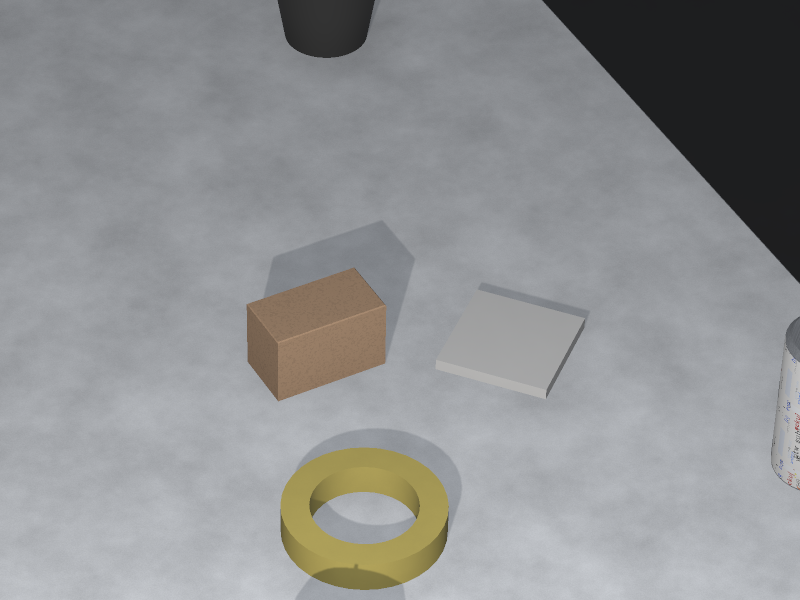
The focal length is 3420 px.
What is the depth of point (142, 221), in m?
2.615
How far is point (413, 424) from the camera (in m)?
2.447
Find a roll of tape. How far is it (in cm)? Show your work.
Pixel: (364, 558)
Endpoints: (280, 518), (447, 518)
Size in the image = 447 - 280 = 167 px
Physical size ~ 11.4 cm
Depth = focal length * physical size / size in the image = 3420 * 11.4 / 167 = 233.5 cm
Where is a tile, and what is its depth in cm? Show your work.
Pixel: (510, 344)
Endpoints: (454, 328), (566, 359)
Size in the image = sqrt((566 - 454)**2 + (359 - 328)**2) = 116 px
Physical size ~ 8.7 cm
Depth = focal length * physical size / size in the image = 3420 * 8.7 / 116 = 256.5 cm
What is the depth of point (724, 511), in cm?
238.5
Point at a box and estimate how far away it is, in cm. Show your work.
Pixel: (316, 333)
Endpoints: (247, 357), (385, 310)
Size in the image = sqrt((385 - 247)**2 + (357 - 310)**2) = 146 px
Physical size ~ 10.7 cm
Depth = focal length * physical size / size in the image = 3420 * 10.7 / 146 = 250.6 cm
